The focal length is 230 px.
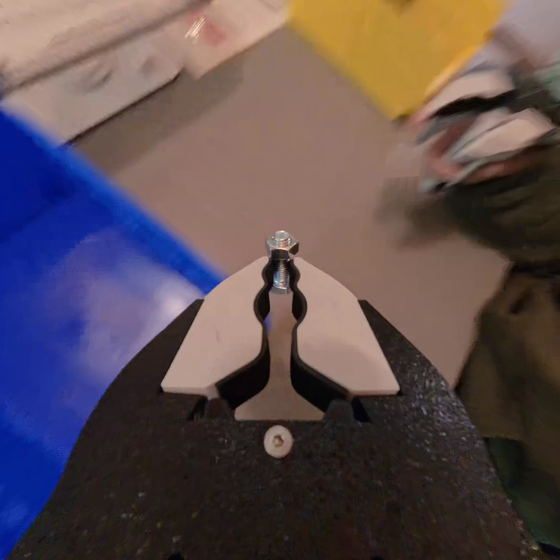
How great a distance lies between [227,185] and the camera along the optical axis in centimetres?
31.0

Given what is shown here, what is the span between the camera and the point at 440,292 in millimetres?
335

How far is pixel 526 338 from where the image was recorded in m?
0.291

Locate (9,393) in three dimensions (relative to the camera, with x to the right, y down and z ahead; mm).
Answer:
(-245, 103, 213)

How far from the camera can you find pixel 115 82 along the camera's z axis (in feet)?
1.006

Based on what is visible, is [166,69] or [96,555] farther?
[166,69]

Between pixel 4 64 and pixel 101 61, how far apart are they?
0.587 feet

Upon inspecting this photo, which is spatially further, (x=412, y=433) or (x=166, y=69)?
(x=166, y=69)

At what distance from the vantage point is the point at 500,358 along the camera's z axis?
11.70 inches

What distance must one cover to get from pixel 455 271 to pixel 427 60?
0.951ft

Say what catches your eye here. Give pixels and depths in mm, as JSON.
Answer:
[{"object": "nut", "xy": [282, 245], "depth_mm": 126}, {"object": "bolt", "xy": [280, 277], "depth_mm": 135}, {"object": "desk", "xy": [272, 157], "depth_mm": 333}]

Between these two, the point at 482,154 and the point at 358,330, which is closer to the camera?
the point at 358,330

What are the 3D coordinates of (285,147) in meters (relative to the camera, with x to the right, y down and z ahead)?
(0.008, -0.192, 0.342)

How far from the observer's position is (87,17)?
19.5 centimetres

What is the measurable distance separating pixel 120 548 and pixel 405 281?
0.356 meters

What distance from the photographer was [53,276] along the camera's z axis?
0.243 meters

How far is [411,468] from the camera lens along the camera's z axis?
0.148 feet

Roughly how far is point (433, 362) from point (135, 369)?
0.351m
